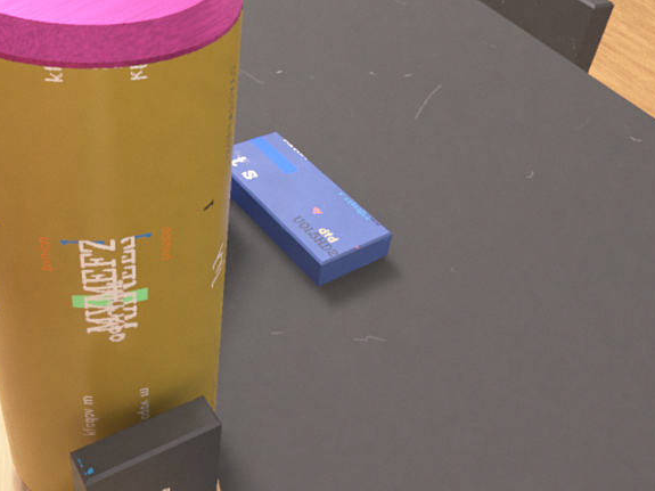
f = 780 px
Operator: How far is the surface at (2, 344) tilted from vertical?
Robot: 0 degrees
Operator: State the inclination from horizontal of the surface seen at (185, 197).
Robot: 90 degrees
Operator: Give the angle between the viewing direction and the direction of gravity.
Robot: 49 degrees
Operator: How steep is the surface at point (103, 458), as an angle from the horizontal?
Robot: 0 degrees
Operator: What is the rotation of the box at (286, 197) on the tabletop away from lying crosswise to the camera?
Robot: 52 degrees
